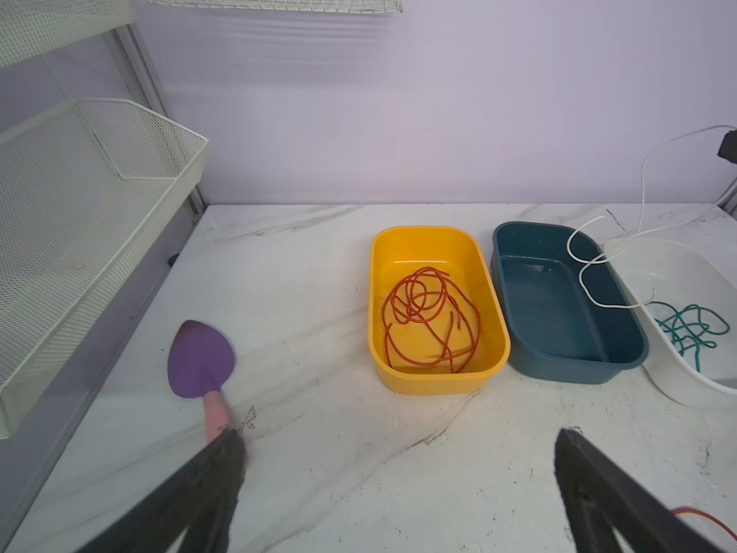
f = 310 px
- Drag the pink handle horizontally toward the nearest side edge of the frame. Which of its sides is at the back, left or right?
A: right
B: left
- A
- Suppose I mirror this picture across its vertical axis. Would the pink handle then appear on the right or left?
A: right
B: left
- A
